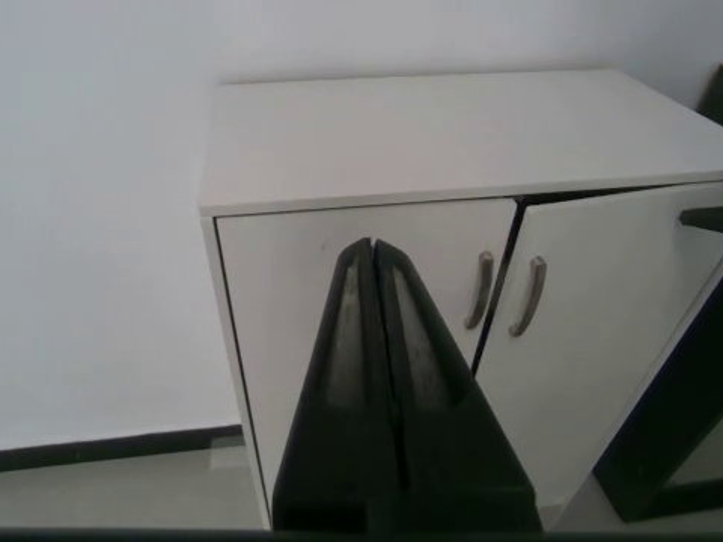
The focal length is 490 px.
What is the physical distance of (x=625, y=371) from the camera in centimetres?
59.5

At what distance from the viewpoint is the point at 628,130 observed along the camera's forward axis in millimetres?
485

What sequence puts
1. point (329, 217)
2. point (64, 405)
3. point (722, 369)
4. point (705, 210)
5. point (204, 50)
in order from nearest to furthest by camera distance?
point (329, 217) → point (705, 210) → point (204, 50) → point (722, 369) → point (64, 405)

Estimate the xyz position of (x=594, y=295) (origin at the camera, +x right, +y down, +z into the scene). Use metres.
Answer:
(0.227, 0.024, 0.495)

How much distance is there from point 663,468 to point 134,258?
0.89 metres

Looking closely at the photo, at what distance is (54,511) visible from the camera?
0.88 m

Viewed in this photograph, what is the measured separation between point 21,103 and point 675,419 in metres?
0.99

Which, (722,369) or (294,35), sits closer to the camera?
(294,35)

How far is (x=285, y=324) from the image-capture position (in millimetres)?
425

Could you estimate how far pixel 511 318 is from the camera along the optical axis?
489mm

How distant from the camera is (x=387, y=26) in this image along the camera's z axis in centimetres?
56.7

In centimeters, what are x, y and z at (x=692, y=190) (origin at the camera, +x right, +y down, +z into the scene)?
(28.1, -6.9, 43.5)

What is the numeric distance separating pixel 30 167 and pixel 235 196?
0.40 metres

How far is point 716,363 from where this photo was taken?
693mm

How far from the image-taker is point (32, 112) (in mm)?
545

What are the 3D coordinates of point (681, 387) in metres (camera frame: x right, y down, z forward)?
(0.475, 0.175, 0.756)

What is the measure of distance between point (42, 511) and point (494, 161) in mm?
1010

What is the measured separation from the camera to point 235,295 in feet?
1.29

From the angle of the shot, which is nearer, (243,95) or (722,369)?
(243,95)

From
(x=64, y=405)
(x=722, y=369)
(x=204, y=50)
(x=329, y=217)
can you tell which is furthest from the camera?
(x=64, y=405)

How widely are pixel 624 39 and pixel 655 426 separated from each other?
590 mm

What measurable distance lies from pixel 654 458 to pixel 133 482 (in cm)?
94.0

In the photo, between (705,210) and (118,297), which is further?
(118,297)
